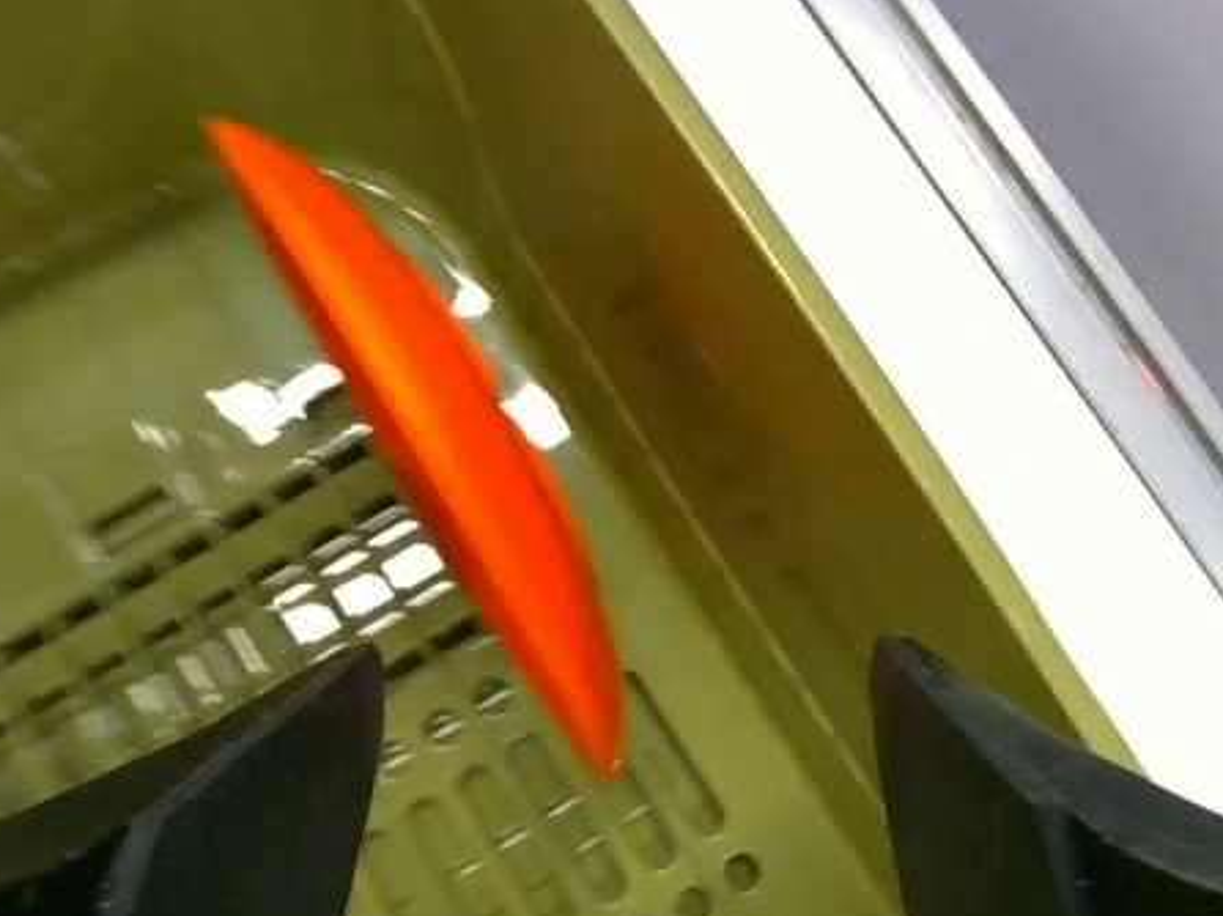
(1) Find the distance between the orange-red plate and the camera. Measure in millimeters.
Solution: Somewhere near 154 mm.
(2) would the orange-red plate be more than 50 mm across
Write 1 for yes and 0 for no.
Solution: 0
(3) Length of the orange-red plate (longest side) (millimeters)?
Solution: I'd say 110 mm.
